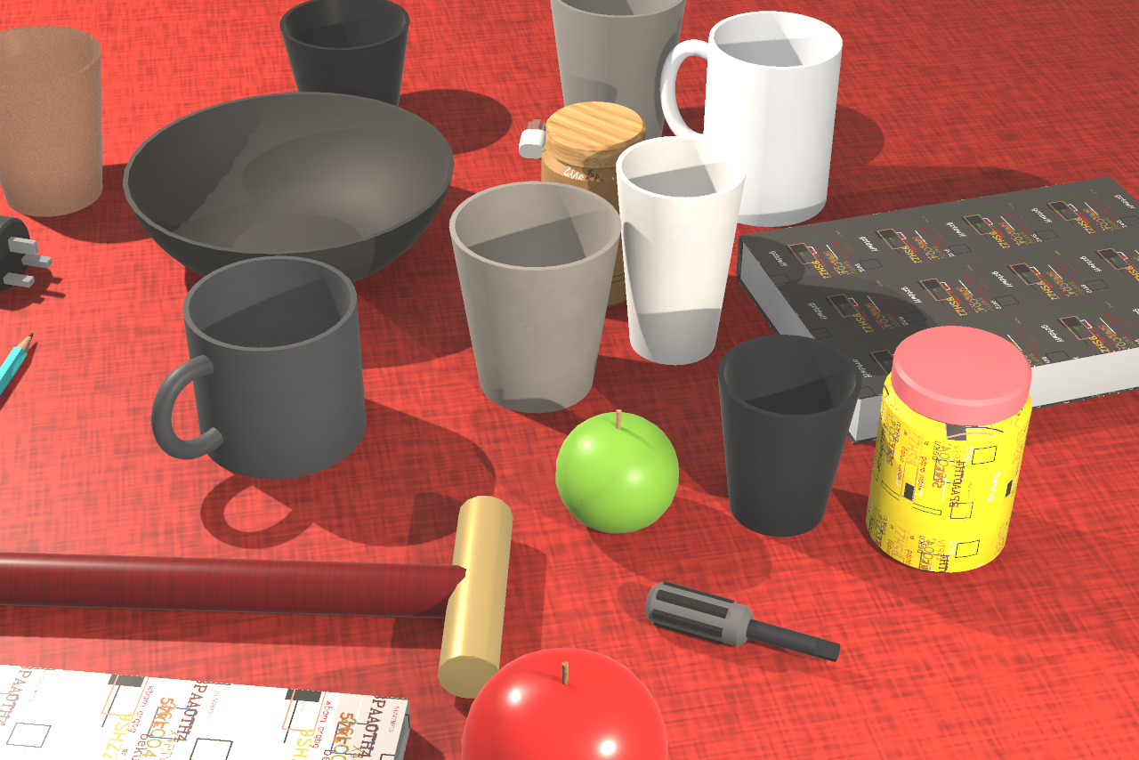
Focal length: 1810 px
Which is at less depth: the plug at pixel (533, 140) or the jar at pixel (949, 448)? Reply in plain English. Of the plug at pixel (533, 140) and the jar at pixel (949, 448), the one in front from the camera's view is the jar.
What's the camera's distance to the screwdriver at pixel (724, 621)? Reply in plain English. The distance between the lens and the screwdriver at pixel (724, 621) is 32.6 inches.
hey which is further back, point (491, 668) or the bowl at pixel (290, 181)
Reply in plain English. Out of point (491, 668) and the bowl at pixel (290, 181), the one further from the camera is the bowl at pixel (290, 181).
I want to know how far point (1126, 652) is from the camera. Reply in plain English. The depth at point (1126, 652) is 32.9 inches.
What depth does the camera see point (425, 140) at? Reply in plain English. The distance between the lens and point (425, 140) is 44.2 inches.
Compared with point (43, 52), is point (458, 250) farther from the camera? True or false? False
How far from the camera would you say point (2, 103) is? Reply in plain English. Point (2, 103) is at a depth of 42.8 inches.
